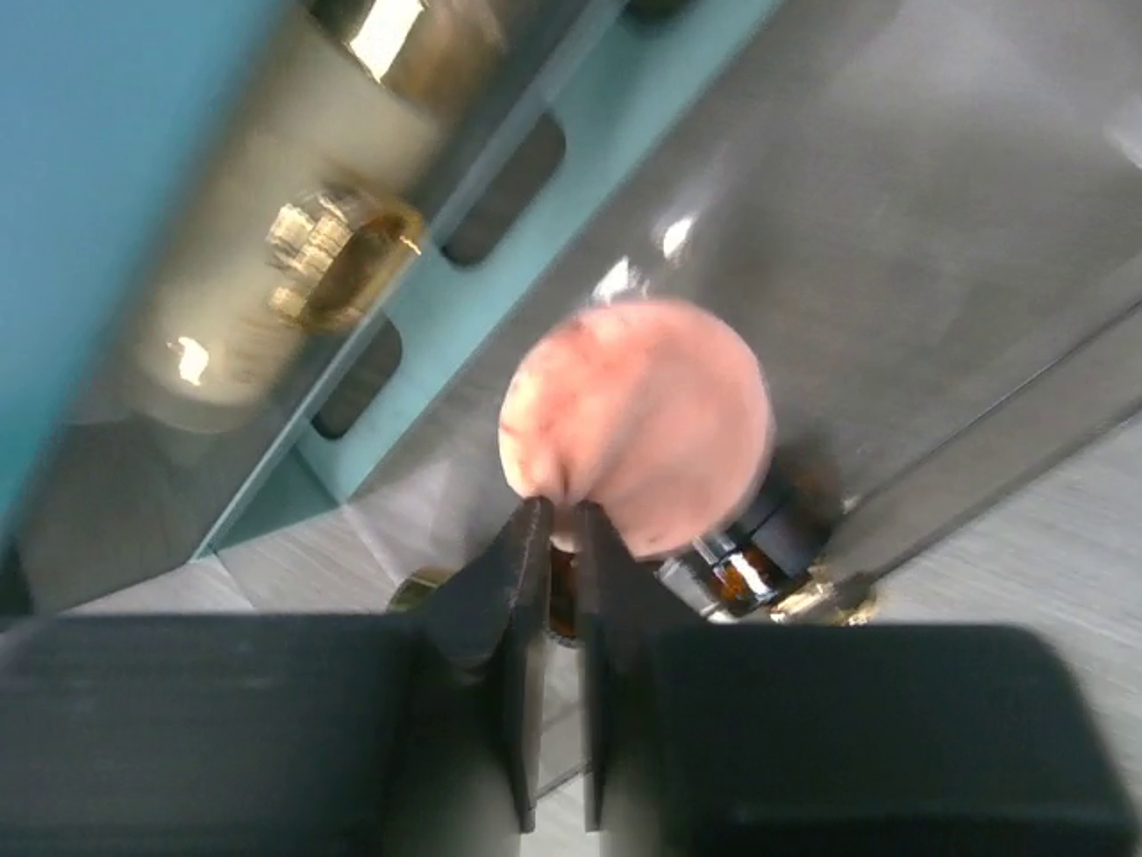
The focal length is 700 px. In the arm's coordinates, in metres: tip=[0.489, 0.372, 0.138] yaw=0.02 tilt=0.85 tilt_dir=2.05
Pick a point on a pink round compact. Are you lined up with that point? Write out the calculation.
Pink round compact: pixel (636, 425)
Spot straight below the gripper: (709, 441)
Offset right in the image ≈ 0.016 m (measured parallel to the ground, though from here the point appears left of the landing spot)
Offset up in the image ≈ 0.020 m
Image right, in the arm's axes = (cos(yaw), sin(yaw)) = (cos(0.02), sin(0.02)) = (1.000, 0.020)
Image up, in the arm's axes = (-sin(yaw), cos(yaw)) = (-0.020, 1.000)
Move = offset right · image right + offset up · image up = 0.016 · (1.000, 0.020) + 0.020 · (-0.020, 1.000) = (0.016, 0.020) m
New position = tip + move = (0.489, 0.372) + (0.016, 0.020) = (0.505, 0.392) m
Length of the move = √(0.016² + 0.020²) = 0.026 m
Lined up (within 0.02 m)? 0.026 ≥ 0.02, so no
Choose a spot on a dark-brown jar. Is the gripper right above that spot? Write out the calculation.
Dark-brown jar: pixel (746, 550)
Spot straight below the gripper: (709, 441)
Offset right in the image ≈ 0.023 m
Offset up in the image ≈ -0.025 m
Image right, in the arm's axes = (cos(yaw), sin(yaw)) = (cos(0.02), sin(0.02)) = (1.000, 0.020)
Image up, in the arm's axes = (-sin(yaw), cos(yaw)) = (-0.020, 1.000)
Move = offset right · image right + offset up · image up = 0.023 · (1.000, 0.020) + (-0.025) · (-0.020, 1.000) = (0.024, -0.025) m
New position = tip + move = (0.489, 0.372) + (0.024, -0.025) = (0.513, 0.347) m
Length of the move = √(0.024² + (-0.025)²) = 0.035 m
Lined up (within 0.02 m)? 0.035 ≥ 0.02, so no
